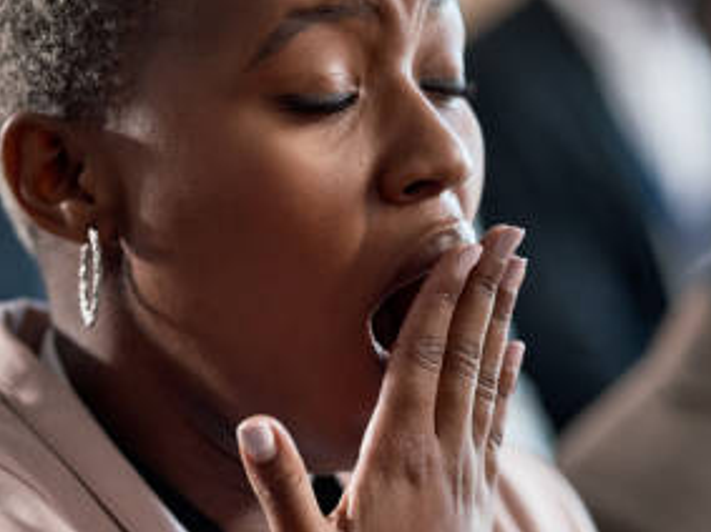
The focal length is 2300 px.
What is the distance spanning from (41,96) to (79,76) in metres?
0.03

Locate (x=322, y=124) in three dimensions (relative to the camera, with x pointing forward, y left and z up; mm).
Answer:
(1230, 17, 76)

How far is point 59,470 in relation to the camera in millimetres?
1244

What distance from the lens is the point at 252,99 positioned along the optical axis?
1.23m

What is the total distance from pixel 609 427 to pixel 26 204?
86 centimetres

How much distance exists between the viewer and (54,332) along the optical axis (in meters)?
1.36

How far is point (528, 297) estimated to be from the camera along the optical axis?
2933mm

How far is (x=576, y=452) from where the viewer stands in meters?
2.02

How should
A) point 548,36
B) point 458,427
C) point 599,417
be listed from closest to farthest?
point 458,427
point 599,417
point 548,36

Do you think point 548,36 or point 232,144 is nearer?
point 232,144

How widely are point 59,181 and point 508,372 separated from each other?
27 centimetres

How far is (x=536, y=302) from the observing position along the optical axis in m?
2.93

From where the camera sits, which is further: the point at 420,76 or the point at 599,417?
the point at 599,417

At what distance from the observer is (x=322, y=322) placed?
1235 mm

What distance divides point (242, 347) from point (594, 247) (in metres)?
1.88

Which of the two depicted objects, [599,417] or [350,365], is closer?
[350,365]

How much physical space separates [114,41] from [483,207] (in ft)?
6.18

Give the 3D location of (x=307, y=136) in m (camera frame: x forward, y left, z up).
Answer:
(1.23, 0.03, 0.07)

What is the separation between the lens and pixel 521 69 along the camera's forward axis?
10.7 ft

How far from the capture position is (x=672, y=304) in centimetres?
308

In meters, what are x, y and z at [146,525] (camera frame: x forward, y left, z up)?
(1.23, 0.11, -0.14)

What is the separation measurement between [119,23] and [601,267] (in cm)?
188

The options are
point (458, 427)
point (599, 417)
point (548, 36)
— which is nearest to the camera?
point (458, 427)
